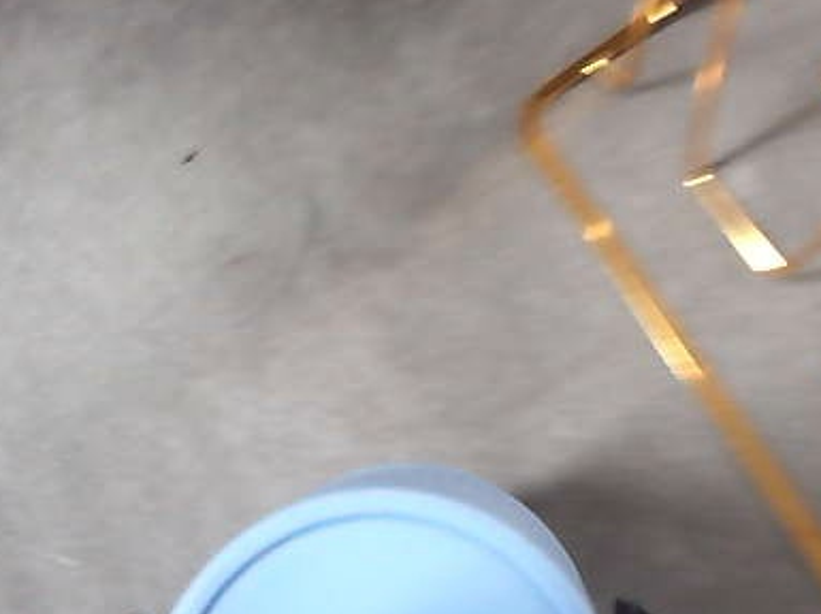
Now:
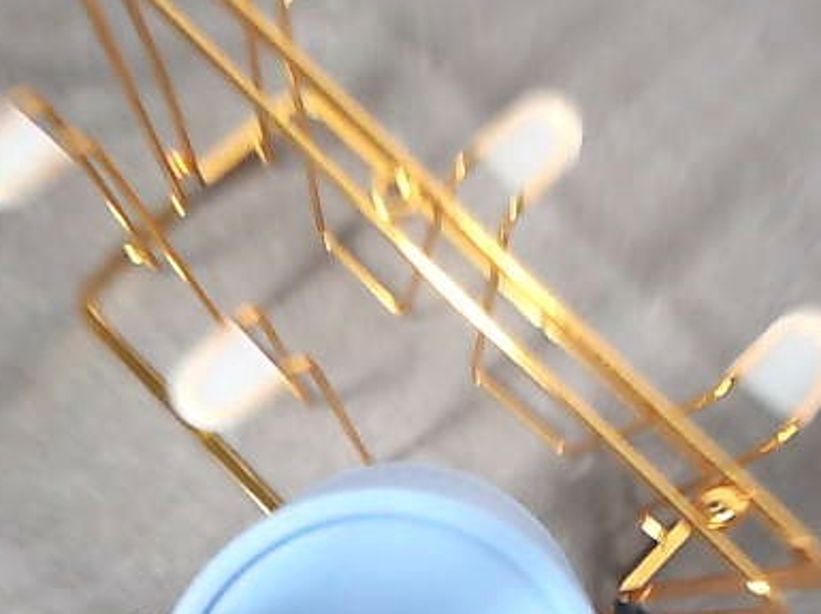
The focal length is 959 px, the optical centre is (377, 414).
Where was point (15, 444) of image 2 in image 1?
[426, 262]
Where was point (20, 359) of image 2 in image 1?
[445, 168]
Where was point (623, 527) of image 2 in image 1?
out of view
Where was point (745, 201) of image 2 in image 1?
out of view
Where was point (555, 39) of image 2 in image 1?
out of view
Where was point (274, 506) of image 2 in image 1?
[711, 387]
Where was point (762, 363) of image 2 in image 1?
out of view
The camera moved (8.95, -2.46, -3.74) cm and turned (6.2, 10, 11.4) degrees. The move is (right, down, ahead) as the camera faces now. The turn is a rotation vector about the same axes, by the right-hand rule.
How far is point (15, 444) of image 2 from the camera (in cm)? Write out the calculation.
Same point in image 1: (426, 262)
Lens distortion: small
With the camera's turn undone = (426, 262) rotated by (-6.2, -10, -11.4) degrees = (239, 376)
Shift in x = 239 - 15 = 224 px
Pixels from centre = 239 - 377 = -138 px
Depth = (focal length * move right - pixels from centre * move ahead) / shift = (959 * 8.95 - (-138) * (-3.74)) / 224 = (8583.05 - 516.12) / 224 = 8066.93 / 224 = 36.0 cm
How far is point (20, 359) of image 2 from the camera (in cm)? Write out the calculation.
Same point in image 1: (445, 168)
Lens distortion: small
With the camera's turn undone = (445, 168) rotated by (-6.2, -10, -11.4) degrees = (239, 282)
Shift in x = 239 - 20 = 219 px
Pixels from centre = 239 - 377 = -138 px
Depth = (focal length * move right - pixels from centre * move ahead) / shift = (959 * 8.95 - (-138) * (-3.74)) / 219 = (8583.05 - 516.12) / 219 = 8066.93 / 219 = 36.8 cm
